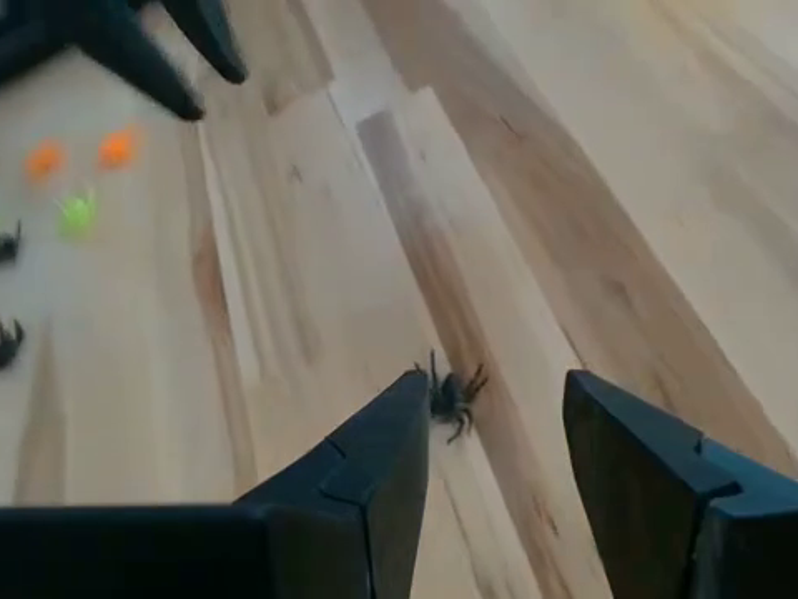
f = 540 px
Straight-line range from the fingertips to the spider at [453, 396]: 97 mm.
